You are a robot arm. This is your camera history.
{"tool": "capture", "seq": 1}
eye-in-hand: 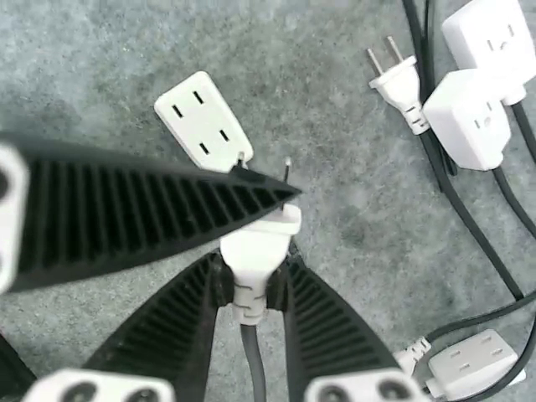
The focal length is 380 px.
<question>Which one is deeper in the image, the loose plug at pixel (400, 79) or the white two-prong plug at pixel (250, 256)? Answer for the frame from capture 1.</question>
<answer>loose plug</answer>
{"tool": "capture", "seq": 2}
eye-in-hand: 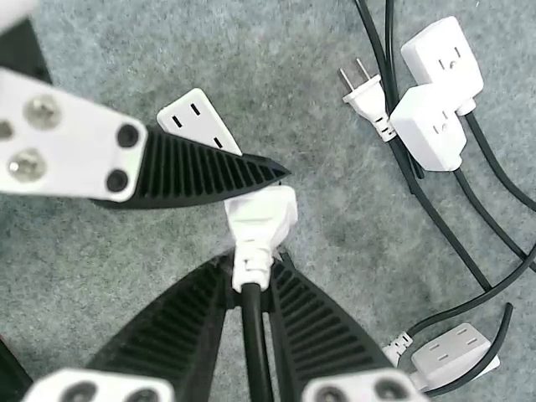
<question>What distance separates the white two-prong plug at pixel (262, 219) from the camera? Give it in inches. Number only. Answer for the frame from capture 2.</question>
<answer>5.4</answer>
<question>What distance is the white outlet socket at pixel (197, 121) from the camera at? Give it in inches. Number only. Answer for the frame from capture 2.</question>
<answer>8.2</answer>
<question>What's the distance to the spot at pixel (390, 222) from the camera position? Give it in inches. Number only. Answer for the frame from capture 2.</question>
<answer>10.0</answer>
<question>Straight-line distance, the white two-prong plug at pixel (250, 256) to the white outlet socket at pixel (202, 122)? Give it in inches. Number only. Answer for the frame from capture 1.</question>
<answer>3.5</answer>
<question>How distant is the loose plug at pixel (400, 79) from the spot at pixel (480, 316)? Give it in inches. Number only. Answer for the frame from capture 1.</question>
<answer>6.3</answer>
